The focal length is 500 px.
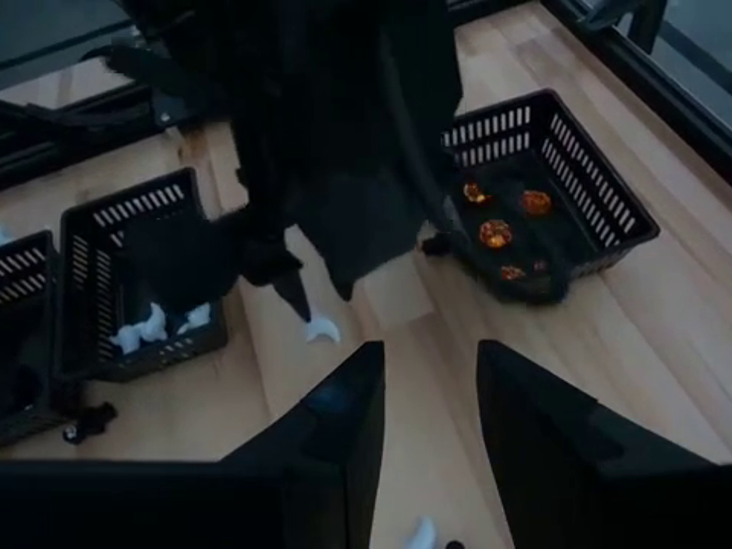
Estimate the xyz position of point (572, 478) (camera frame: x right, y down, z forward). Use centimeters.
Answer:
(2.7, 2.6, 6.3)

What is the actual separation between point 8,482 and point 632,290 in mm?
375

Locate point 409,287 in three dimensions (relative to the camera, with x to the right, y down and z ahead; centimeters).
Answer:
(3.3, 1.0, 37.7)

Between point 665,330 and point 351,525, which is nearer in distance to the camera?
point 351,525

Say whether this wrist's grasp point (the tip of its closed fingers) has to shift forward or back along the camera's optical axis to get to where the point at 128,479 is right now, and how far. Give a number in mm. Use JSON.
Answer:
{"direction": "back", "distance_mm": 72}

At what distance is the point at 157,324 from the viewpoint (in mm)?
382

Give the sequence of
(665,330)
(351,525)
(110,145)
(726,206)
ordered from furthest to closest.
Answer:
(110,145), (726,206), (665,330), (351,525)

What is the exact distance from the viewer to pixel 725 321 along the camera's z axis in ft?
1.057

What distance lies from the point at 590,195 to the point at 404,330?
6.67 inches

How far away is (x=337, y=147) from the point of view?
0.541ft

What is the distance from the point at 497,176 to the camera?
417 mm

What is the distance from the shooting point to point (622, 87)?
17.72 inches

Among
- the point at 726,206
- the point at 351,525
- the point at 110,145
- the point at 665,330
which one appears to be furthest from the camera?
the point at 110,145

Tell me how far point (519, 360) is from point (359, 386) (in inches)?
1.29

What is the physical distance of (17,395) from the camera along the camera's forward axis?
379mm

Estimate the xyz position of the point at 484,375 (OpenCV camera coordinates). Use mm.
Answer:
(23, 20, 98)

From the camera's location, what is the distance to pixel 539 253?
0.371m

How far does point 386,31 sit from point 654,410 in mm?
278

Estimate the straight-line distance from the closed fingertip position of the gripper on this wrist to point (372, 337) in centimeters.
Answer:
25.3

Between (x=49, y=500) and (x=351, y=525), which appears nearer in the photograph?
(x=49, y=500)

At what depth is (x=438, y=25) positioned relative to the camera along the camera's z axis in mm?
157

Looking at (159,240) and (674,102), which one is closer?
(159,240)

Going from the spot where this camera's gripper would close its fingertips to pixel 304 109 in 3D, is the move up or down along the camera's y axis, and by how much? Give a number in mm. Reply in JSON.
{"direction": "up", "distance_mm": 70}

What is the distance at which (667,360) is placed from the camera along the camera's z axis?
31.5cm

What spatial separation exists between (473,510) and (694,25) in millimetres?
2046

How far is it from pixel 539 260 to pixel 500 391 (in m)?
0.300

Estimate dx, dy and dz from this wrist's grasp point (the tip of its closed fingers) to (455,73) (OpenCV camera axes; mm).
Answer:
(16, -88, 61)
